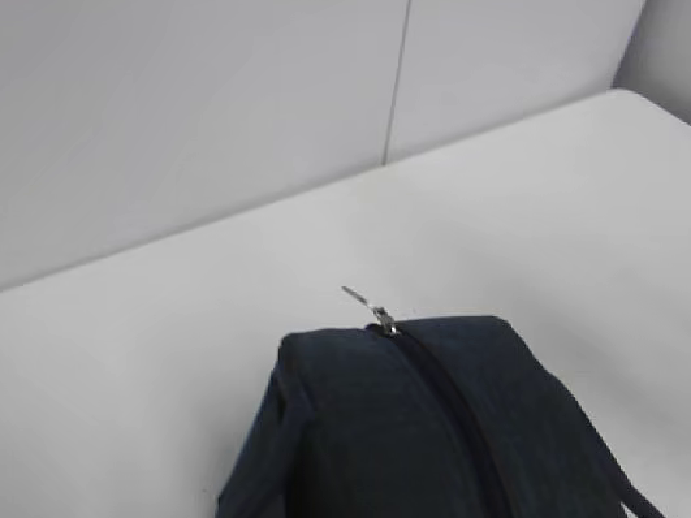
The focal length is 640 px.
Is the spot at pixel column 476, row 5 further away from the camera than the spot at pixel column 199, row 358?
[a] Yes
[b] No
[a]
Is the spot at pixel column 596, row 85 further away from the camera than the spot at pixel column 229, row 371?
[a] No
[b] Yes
[b]
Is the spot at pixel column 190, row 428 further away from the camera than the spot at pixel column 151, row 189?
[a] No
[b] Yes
[a]
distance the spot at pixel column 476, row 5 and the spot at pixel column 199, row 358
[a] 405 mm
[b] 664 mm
[a]
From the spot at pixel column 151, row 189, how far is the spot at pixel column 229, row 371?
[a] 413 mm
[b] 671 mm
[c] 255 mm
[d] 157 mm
[d]
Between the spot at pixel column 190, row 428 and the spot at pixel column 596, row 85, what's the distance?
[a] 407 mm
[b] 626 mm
[b]
